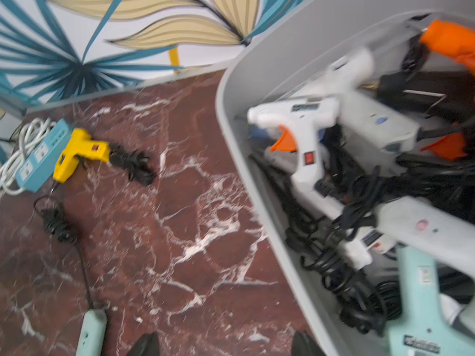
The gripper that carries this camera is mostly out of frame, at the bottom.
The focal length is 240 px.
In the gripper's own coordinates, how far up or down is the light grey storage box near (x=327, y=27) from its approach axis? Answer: up by 14.8cm
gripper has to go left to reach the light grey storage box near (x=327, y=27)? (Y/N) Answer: N
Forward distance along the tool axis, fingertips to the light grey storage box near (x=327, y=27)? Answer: 32.1cm
